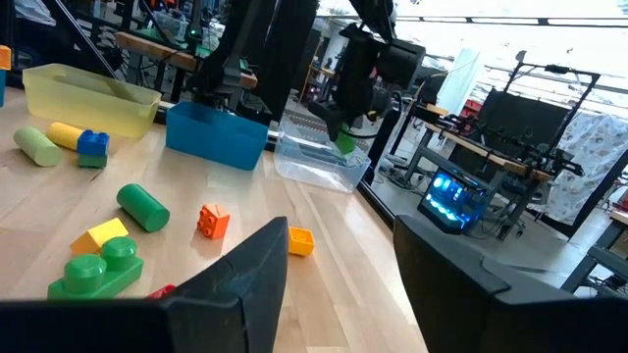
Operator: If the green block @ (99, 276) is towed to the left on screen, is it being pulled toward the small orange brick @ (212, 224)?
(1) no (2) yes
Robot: (1) no
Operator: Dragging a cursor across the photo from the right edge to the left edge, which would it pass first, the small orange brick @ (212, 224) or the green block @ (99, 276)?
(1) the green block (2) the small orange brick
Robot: (2) the small orange brick
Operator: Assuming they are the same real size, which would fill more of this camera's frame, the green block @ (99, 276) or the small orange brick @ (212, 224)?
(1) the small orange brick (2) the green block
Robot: (2) the green block
